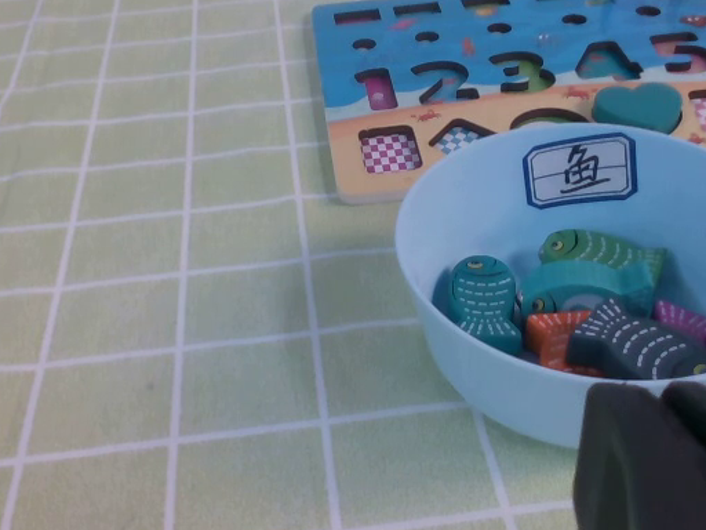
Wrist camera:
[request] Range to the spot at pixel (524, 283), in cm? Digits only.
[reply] 27.8
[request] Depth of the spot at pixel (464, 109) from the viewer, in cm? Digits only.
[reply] 37.9
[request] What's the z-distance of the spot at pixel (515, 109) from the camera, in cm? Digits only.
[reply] 37.7
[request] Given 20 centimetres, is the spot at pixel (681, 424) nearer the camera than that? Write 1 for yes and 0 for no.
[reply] 1
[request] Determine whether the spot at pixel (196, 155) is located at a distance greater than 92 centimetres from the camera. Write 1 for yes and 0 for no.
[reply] 0
